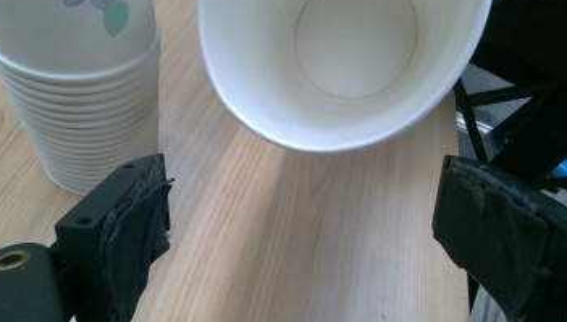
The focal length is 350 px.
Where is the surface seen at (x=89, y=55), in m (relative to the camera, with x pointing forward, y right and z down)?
(0.142, -0.080, -0.043)

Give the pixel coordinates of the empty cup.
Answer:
[348, 52]

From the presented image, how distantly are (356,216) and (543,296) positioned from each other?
19.3cm

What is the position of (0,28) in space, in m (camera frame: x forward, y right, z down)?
(0.129, -0.108, -0.051)

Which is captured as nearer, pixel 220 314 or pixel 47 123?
pixel 47 123

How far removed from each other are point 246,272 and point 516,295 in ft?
0.534

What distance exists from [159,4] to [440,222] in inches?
12.87

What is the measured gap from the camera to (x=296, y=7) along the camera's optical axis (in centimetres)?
14.1

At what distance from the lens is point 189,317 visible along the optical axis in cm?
19.1

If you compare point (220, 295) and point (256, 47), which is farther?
point (220, 295)

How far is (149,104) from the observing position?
7.28 inches

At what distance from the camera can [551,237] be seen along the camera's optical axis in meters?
0.067

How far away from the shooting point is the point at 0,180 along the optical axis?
0.200 metres

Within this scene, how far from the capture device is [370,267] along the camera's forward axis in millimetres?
241

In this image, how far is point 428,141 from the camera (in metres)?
0.332

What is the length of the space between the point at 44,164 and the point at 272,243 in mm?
147

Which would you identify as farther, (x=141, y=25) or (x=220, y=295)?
(x=220, y=295)

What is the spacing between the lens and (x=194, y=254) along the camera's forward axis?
0.692ft
